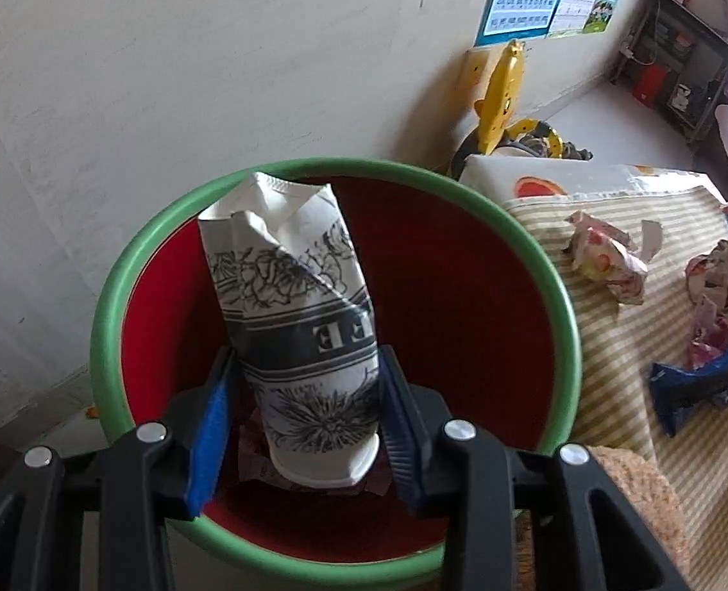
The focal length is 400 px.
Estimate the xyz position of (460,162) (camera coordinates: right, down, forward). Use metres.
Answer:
(0.211, -0.275, 0.788)

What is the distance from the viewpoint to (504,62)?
58.6 cm

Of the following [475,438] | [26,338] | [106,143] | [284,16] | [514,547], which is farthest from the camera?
[26,338]

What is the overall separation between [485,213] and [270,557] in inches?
8.52

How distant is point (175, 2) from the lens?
0.226 m

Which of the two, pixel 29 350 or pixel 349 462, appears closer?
pixel 349 462

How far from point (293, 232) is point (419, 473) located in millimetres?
68

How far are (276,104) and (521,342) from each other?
0.358 m

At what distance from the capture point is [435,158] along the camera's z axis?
817 mm

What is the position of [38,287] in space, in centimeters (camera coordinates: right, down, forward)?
(-35.3, 0.0, 32.6)

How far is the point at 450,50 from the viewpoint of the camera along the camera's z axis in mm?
556

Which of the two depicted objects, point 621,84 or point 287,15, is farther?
point 621,84

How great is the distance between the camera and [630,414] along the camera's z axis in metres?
0.201

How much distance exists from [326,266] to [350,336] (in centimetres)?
2.0

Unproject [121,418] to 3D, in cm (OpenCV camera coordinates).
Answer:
(-9.5, 5.2, 13.2)

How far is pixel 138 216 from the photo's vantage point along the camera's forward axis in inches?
14.72

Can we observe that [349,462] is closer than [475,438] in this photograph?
No

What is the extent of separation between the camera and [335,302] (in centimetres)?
10.2

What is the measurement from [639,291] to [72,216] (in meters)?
0.498

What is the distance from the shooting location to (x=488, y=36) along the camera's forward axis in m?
0.601

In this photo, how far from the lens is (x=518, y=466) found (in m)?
0.077

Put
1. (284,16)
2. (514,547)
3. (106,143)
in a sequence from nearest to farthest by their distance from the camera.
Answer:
1. (514,547)
2. (106,143)
3. (284,16)

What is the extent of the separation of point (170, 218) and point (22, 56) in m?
0.190
